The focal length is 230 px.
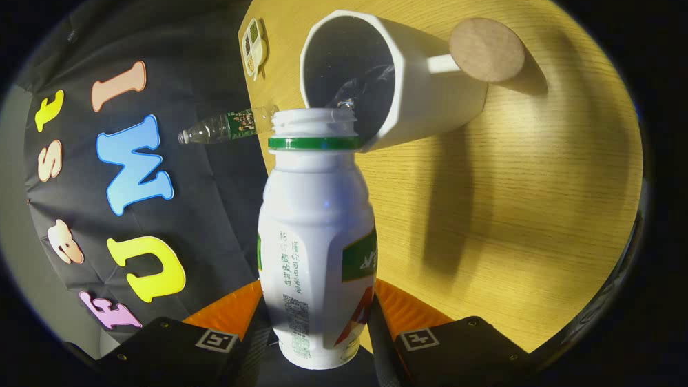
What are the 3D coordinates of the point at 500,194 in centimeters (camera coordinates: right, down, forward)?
(12.6, 0.1, 15.0)

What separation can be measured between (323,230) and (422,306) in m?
0.076

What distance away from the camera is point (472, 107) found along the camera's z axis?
127 millimetres

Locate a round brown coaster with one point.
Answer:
(485, 49)

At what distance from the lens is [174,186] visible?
609 millimetres

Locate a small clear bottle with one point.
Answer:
(226, 125)

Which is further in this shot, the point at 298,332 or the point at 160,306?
the point at 160,306

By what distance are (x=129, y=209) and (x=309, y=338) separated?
33.73 inches

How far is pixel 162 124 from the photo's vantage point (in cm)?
57.0

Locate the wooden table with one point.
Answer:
[528, 211]

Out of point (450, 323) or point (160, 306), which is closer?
point (450, 323)

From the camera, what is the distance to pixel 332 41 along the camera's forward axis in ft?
0.375

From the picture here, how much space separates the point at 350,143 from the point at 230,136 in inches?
15.55

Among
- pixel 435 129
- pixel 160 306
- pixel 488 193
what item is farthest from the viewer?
pixel 160 306

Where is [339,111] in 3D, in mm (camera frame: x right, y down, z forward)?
(-1, -36, 81)

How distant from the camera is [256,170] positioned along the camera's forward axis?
0.734 metres

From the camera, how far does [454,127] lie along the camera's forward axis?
0.149 metres

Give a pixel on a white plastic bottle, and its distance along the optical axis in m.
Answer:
(316, 237), 0.079 m

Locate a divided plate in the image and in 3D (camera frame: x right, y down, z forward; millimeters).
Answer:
[254,49], at (-196, -384, 387)

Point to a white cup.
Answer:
(387,82)

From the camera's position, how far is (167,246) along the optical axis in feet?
1.931

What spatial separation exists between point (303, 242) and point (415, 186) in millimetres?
170

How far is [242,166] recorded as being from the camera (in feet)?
2.337
